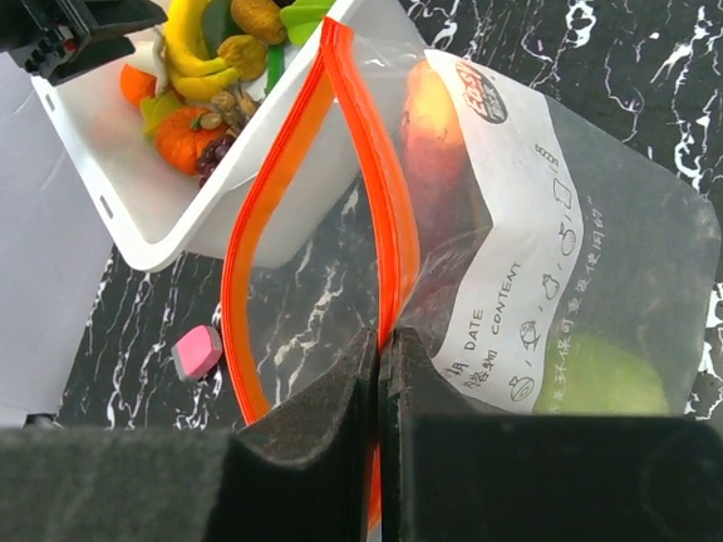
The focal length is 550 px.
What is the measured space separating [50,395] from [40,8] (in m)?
0.533

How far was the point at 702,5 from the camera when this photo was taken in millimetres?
373

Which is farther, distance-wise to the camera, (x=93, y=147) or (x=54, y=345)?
(x=54, y=345)

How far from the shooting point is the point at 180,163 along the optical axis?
23.85 inches

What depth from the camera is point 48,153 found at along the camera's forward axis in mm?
712

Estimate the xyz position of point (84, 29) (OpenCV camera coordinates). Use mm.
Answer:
(-201, -177, 417)

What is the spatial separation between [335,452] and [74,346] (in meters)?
0.786

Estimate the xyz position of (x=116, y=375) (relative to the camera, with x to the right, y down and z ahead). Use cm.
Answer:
(-29.4, 12.7, 68.2)

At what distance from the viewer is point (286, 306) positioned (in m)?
0.543

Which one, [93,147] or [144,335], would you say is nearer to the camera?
[93,147]

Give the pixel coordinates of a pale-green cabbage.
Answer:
(601, 377)

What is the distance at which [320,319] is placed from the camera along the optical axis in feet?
1.685

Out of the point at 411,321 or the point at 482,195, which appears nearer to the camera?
the point at 411,321

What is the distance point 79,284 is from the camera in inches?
30.17

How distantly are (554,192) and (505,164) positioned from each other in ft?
0.070

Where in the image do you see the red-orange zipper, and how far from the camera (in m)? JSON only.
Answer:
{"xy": [382, 207], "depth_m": 0.144}

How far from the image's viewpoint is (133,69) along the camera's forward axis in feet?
2.257

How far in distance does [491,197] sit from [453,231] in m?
0.018

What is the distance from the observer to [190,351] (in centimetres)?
57.8
